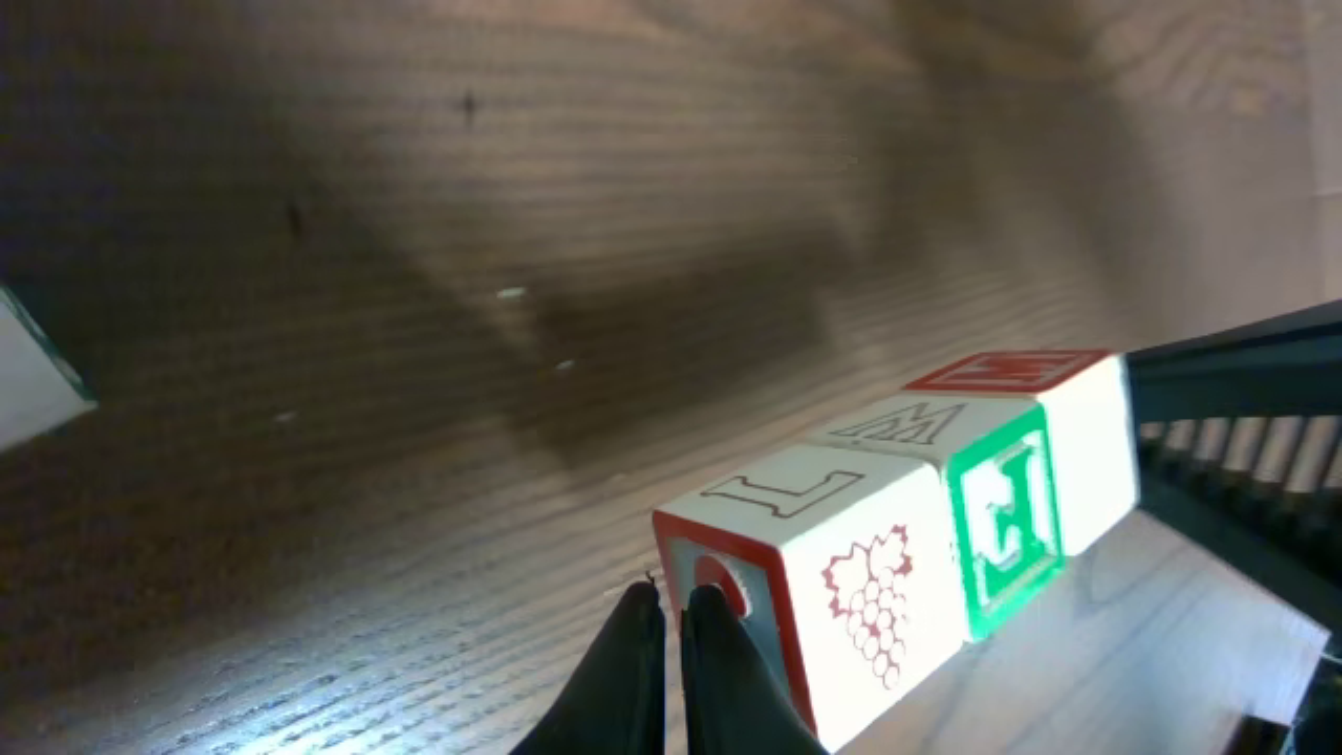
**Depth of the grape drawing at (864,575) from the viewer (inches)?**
I'd estimate 3.5 inches.

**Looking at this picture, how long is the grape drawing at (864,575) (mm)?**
19 millimetres end to end.

